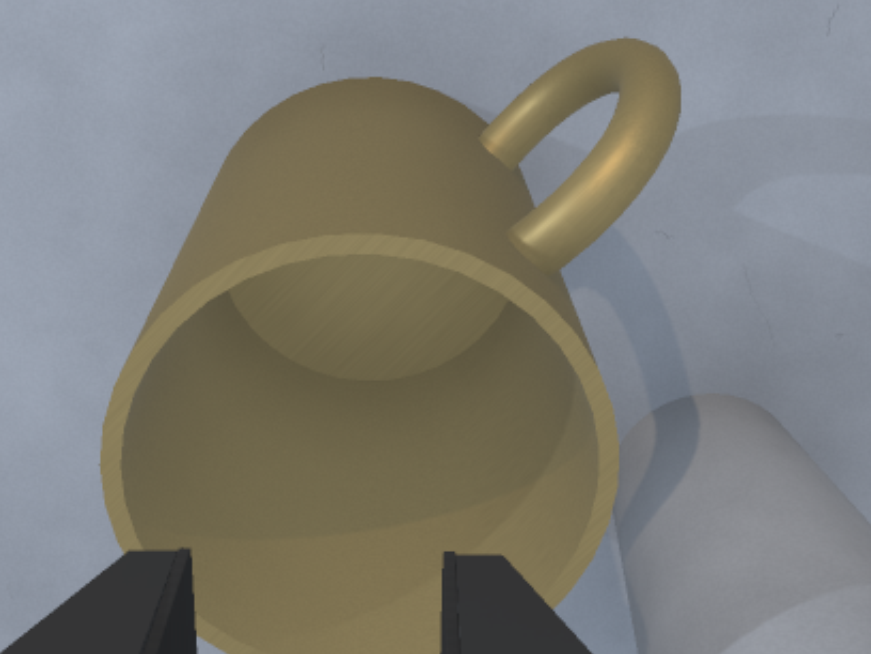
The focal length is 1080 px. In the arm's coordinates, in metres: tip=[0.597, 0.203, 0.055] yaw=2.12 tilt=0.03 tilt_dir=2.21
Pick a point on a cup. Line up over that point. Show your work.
Cup: pixel (788, 603)
Spot straight below the gripper: (354, 200)
Error right in the image: about 0.077 m
Error up in the image: about -0.046 m
Image right, in the arm's axes = (cos(yaw), sin(yaw)) = (cos(2.12), sin(2.12)) = (-0.522, 0.853)
Image up, in the arm's axes = (-sin(yaw), cos(yaw)) = (-0.853, -0.522)
Move = error right * image right + error up * image up = 0.077 * (-0.522, 0.853) + (-0.046) * (-0.853, -0.522) = (-0.001, 0.090) m
New position = tip + move = (0.597, 0.203) + (-0.001, 0.090) = (0.596, 0.293) m
Distance to move = sqrt((-0.001)^2 + 0.090^2) = 0.090 m
Lined up before the move (within 0.02 m)? 0.090 >= 0.02, so no
